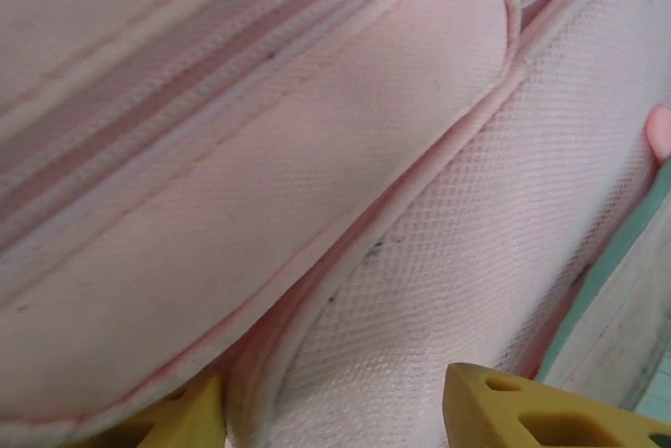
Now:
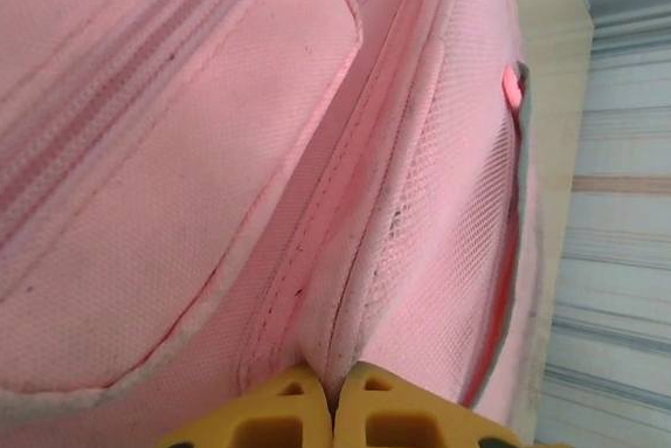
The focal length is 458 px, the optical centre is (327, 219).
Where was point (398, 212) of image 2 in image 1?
moved
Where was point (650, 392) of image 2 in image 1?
out of view
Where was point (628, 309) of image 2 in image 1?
out of view
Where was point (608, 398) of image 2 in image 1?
out of view
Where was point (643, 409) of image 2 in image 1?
out of view
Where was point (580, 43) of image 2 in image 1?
out of view
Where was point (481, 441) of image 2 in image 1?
on the gripper
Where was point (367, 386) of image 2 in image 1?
on the gripper
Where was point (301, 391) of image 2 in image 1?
on the gripper
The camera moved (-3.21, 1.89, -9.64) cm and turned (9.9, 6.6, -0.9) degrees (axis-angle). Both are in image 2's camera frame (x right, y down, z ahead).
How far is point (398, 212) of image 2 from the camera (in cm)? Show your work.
Same point in image 1: it moved, so can't triangulate
Depth ≈ 9.0 cm
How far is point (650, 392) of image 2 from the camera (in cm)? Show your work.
Same point in image 1: out of view, so can't triangulate
Depth ≈ 60.3 cm
